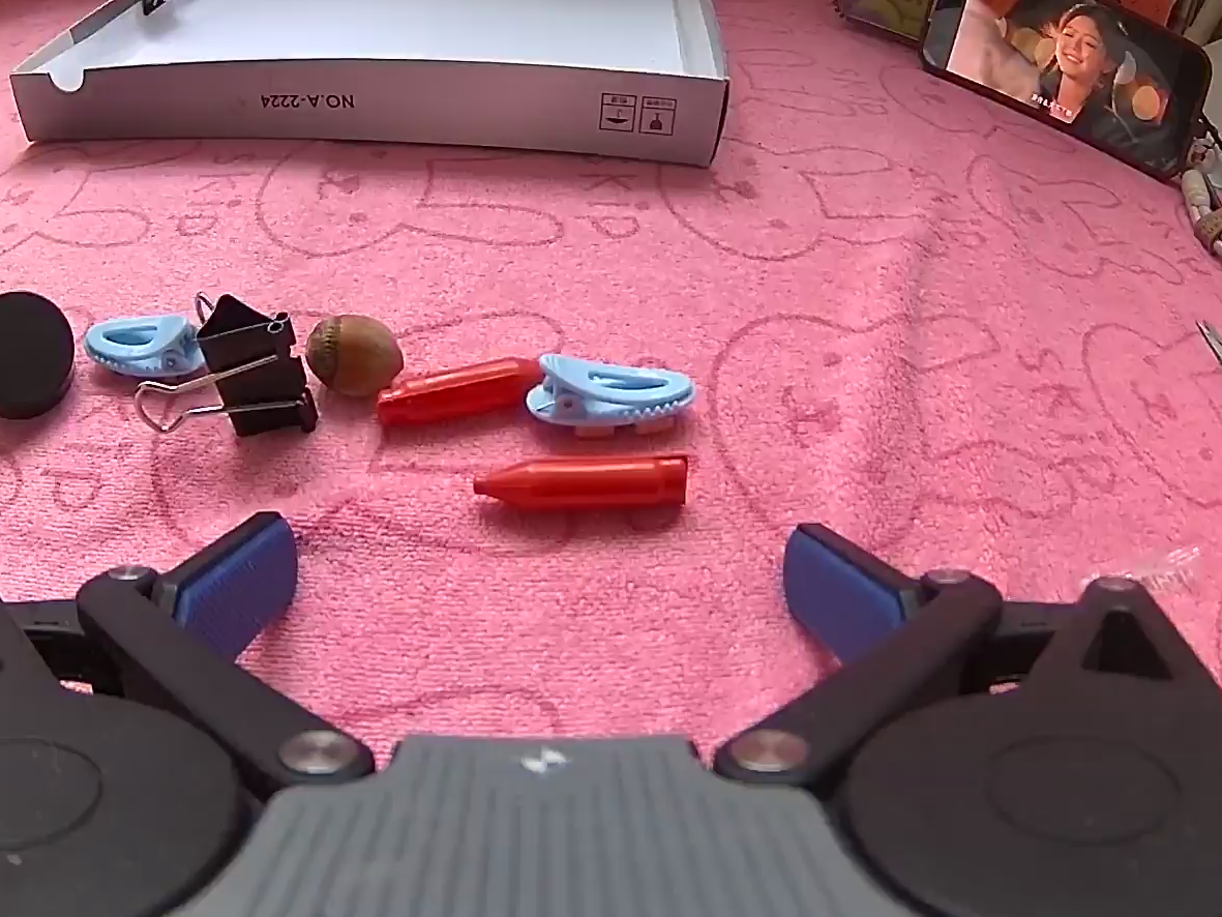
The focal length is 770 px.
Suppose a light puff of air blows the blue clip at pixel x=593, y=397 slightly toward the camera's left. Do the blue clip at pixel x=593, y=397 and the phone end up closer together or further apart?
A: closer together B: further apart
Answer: B
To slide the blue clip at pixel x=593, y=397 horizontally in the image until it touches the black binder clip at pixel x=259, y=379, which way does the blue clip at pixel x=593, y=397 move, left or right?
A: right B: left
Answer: B
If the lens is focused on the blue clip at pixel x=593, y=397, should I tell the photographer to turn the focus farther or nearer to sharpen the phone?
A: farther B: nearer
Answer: A
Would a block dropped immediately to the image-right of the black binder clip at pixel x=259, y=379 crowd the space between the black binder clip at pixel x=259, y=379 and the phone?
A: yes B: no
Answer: A
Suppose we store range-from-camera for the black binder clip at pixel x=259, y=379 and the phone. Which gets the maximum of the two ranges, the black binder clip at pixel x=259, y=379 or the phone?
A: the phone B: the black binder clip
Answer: A
